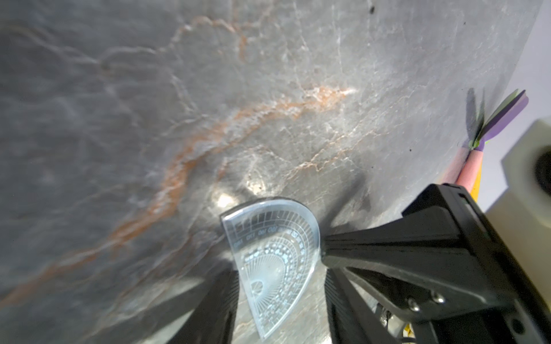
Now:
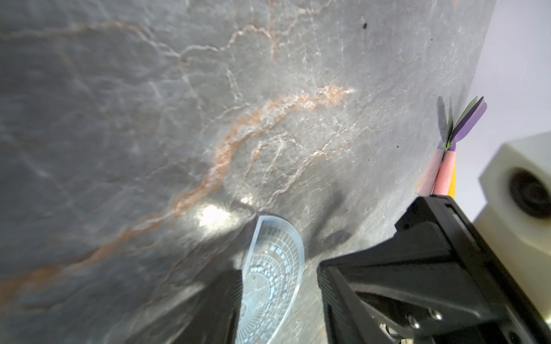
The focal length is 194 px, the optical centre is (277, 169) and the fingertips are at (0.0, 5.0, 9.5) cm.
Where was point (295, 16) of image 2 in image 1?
[269, 2]
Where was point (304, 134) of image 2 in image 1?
[286, 144]
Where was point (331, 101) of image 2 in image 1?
[323, 105]
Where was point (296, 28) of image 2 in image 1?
[272, 18]
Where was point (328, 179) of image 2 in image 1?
[318, 191]
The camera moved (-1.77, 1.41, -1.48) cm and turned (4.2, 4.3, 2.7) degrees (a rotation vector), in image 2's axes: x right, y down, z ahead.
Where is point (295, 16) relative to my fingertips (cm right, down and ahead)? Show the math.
Same point in image 1: (269, 2)
Lens distortion: small
With the camera's turn undone = (269, 2) rotated by (-4.2, -4.3, -2.7) degrees = (248, 25)
Shift in x = 248 - 295 = -47 px
Pixels from centre = 248 - 277 = -29 px
Depth = (focal length * move right - pixels from centre * move ahead) / shift = (194 * (-1.77) - (-29) * (-1.48)) / (-47) = (-343.38 - 42.92) / (-47) = -386.3 / (-47) = 8.2 cm
Right of the camera ~ 0.8 cm
Down from the camera ~ -6.1 cm
From the fingertips = (right, down, depth) - fingertips = (0.8, -6.1, 8.2) - (0.0, 5.0, 9.5) = (0.8, -11.1, -1.3) cm
Would the fingertips close on that exact spot? no
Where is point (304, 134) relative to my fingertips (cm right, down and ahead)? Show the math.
Same point in image 1: (286, 144)
Lens distortion: small
With the camera's turn undone = (286, 144) rotated by (-4.2, -4.3, -2.7) degrees = (271, 158)
Shift in x = 271 - 304 = -33 px
Pixels from centre = 271 - 277 = -6 px
Depth = (focal length * move right - pixels from centre * move ahead) / shift = (194 * (-1.77) - (-6) * (-1.48)) / (-33) = (-343.38 - 8.88) / (-33) = -352.26 / (-33) = 10.7 cm
Right of the camera = (x - centre x) * depth / focal length = (304 - 277) * 10.7 / 194 = 1.5 cm
Down from the camera = (y - centre y) * depth / focal length = (134 - 169) * 10.7 / 194 = -1.9 cm
From the fingertips = (right, down, depth) - fingertips = (1.5, -1.9, 10.7) - (0.0, 5.0, 9.5) = (1.5, -6.9, 1.2) cm
Would the fingertips close on that exact spot? no
